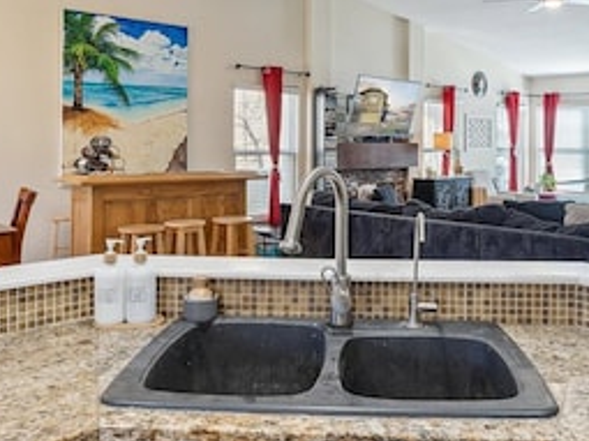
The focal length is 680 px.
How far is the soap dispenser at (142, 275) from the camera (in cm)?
170.7
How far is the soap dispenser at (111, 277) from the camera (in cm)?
168.5
